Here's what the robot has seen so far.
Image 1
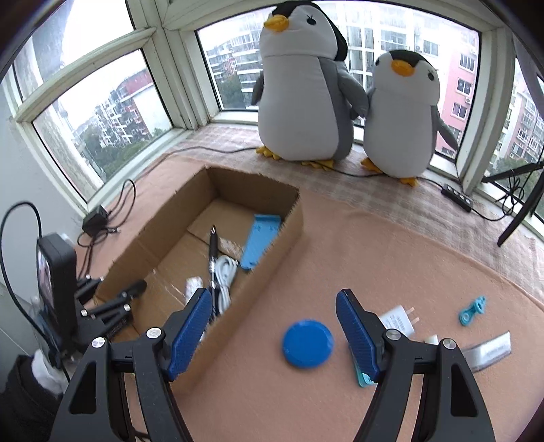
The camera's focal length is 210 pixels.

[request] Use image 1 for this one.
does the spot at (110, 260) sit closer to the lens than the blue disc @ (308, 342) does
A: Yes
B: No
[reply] B
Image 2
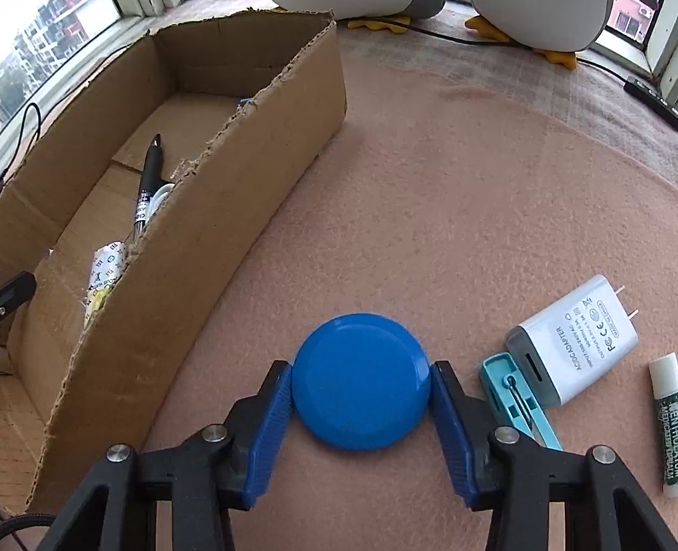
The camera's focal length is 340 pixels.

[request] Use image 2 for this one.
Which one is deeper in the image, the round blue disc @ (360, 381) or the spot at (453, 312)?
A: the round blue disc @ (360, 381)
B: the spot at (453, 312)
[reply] B
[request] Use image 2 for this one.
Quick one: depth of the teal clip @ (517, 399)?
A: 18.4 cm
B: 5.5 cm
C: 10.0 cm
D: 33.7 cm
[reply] C
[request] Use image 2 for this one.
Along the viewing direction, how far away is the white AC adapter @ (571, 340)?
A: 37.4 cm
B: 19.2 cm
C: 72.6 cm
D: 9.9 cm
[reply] D
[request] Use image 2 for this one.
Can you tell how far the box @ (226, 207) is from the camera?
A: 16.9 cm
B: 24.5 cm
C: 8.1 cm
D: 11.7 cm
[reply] D
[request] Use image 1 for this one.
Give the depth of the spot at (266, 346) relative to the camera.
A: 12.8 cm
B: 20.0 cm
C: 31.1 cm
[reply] B
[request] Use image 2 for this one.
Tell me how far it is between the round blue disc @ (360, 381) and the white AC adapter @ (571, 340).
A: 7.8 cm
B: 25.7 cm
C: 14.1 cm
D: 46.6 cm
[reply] A
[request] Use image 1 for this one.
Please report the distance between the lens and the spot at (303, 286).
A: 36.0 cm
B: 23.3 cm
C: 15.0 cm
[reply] B
